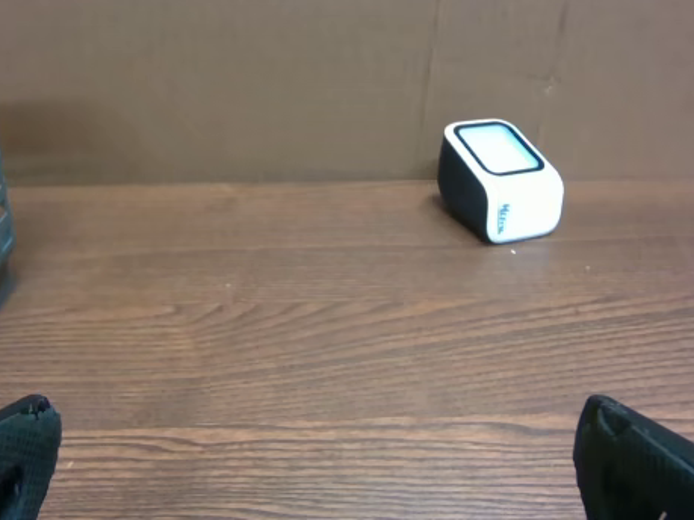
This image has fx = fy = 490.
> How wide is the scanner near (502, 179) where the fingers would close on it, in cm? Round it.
Roughly 12 centimeters.
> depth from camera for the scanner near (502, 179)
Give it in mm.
Around 471 millimeters.
